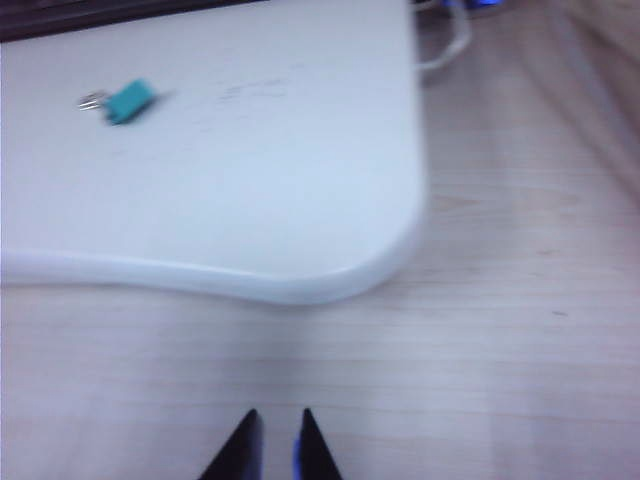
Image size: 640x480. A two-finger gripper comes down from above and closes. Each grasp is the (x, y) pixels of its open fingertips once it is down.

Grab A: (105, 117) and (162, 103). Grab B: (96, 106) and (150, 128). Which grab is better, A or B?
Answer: B

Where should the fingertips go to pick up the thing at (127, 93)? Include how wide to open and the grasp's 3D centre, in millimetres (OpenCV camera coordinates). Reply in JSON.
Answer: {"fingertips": [[71, 144], [190, 79]], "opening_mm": 73, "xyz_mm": [-104, -70, 248]}

